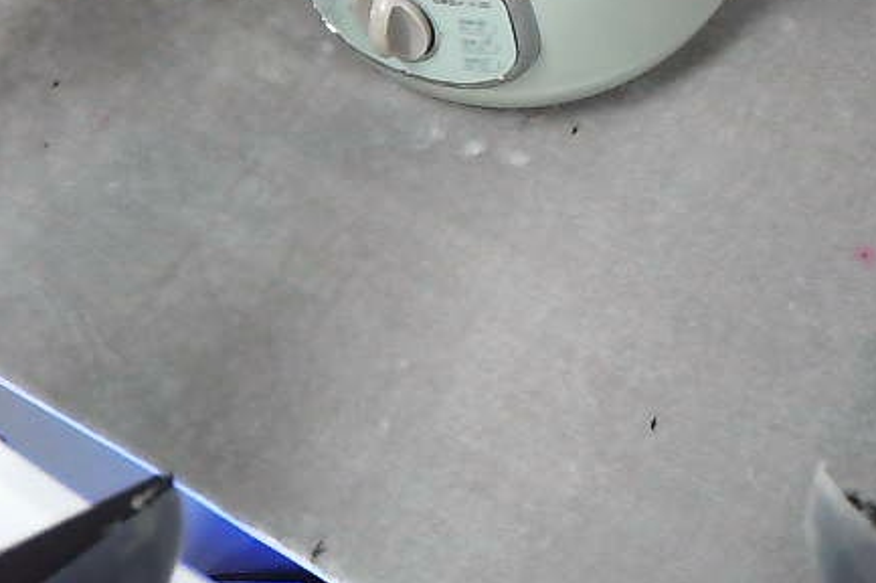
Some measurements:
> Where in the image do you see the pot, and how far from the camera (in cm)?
(599, 25), 41.5 cm
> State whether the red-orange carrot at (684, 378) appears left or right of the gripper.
I don't see a red-orange carrot.
